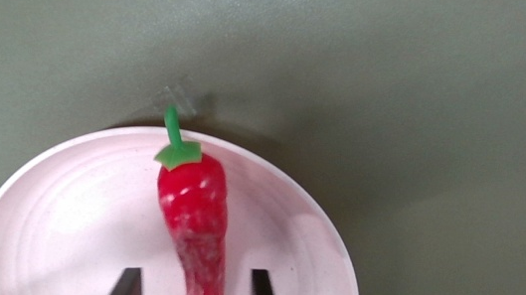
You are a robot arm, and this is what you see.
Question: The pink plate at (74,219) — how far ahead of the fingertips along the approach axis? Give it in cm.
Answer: 3.0 centimeters

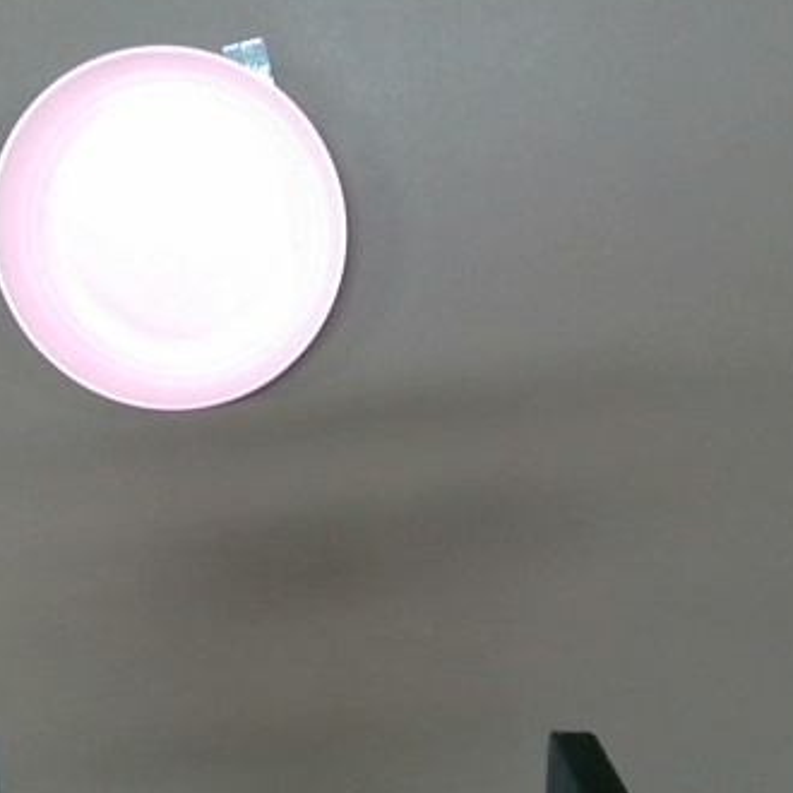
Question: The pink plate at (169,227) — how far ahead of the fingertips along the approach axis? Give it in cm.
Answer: 36.8 centimeters

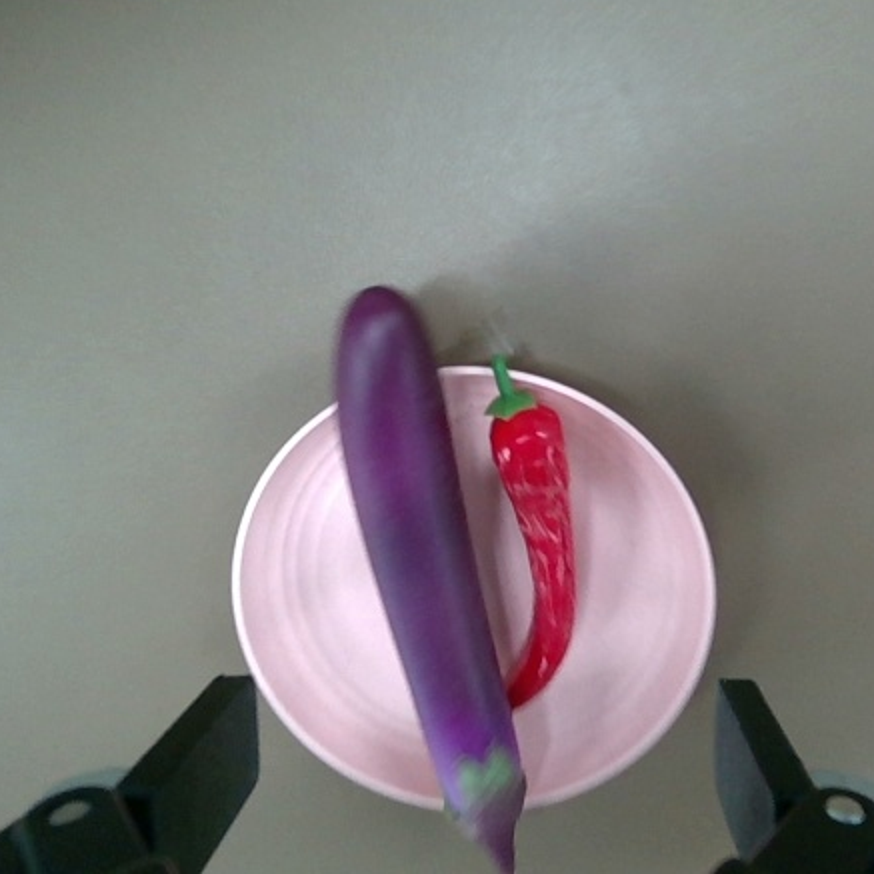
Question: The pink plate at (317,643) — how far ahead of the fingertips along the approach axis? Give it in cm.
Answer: 15.8 centimeters

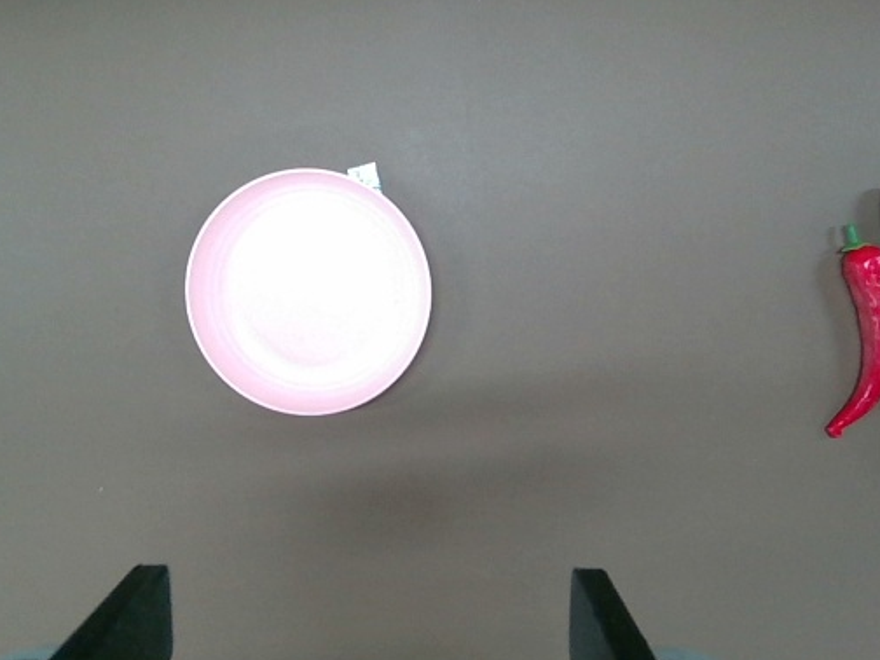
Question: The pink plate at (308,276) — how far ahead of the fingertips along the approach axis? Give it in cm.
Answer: 39.3 centimeters

